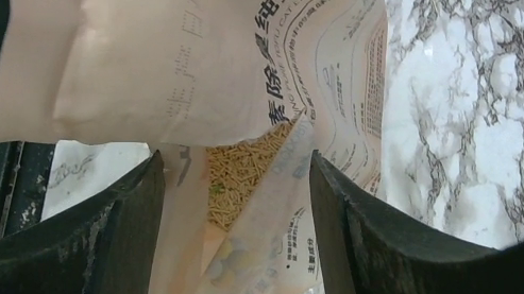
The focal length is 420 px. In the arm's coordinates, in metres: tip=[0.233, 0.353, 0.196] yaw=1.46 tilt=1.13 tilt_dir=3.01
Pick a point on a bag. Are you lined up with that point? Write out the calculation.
Bag: pixel (195, 9)
Spot straight below the gripper: (236, 167)
Offset right in the picture ≈ -0.009 m
Offset up in the picture ≈ 0.028 m
Picture right, in the arm's axes = (cos(yaw), sin(yaw)) = (cos(1.46), sin(1.46)) = (0.111, 0.994)
Picture up, in the arm's axes = (-sin(yaw), cos(yaw)) = (-0.994, 0.111)
Move = offset right · picture right + offset up · picture up = -0.009 · (0.111, 0.994) + 0.028 · (-0.994, 0.111) = (-0.029, -0.006) m
Target = tip + move = (0.233, 0.353) + (-0.029, -0.006) = (0.204, 0.347) m
Length of the move = √((-0.029)² + (-0.006)²) = 0.030 m
Lined up (within 0.02 m)? 0.030 ≥ 0.02, so no
